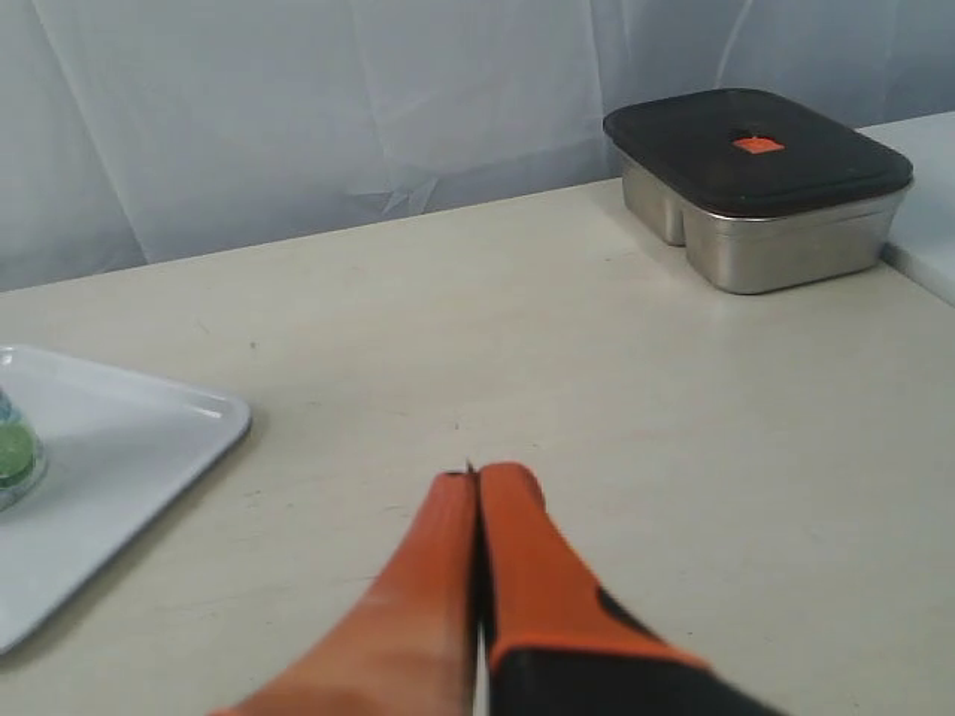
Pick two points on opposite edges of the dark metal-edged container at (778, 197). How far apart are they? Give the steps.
Actual span ≈ 19.6 cm
Edges: (633, 212), (902, 156)
Span in pixels = √((902 - 633)² + (212 - 156)²) = 275 px
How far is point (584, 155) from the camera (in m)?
0.730
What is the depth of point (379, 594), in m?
0.081
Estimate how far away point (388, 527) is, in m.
0.363
